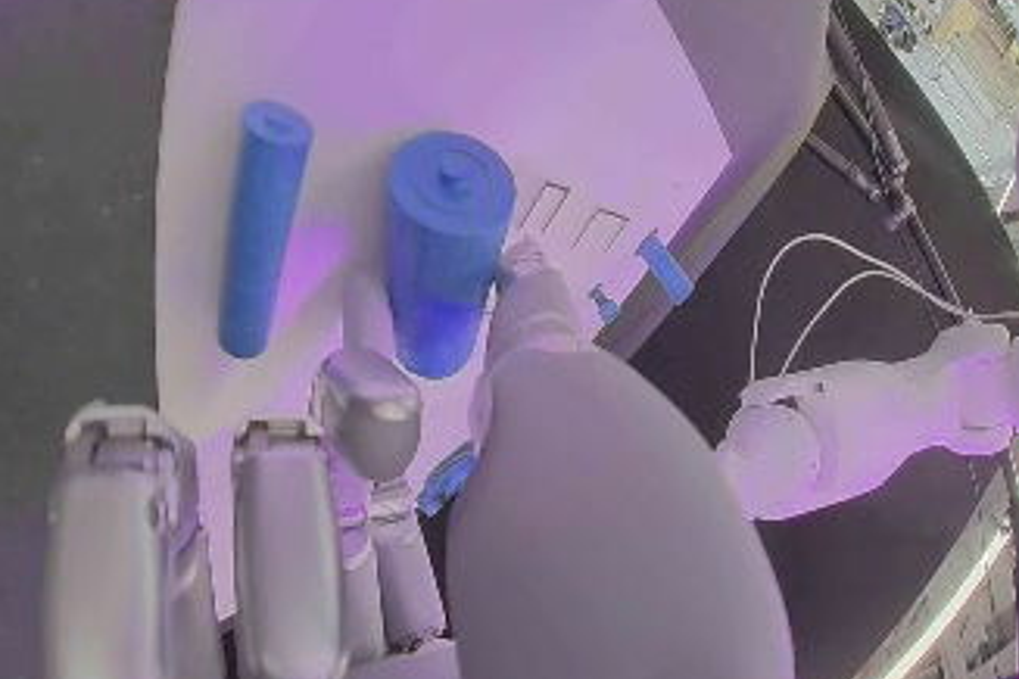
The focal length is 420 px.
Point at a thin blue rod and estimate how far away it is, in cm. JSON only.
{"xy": [263, 225], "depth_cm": 7.7}
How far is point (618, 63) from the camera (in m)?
0.13
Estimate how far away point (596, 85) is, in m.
0.13
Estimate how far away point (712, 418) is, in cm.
66.4
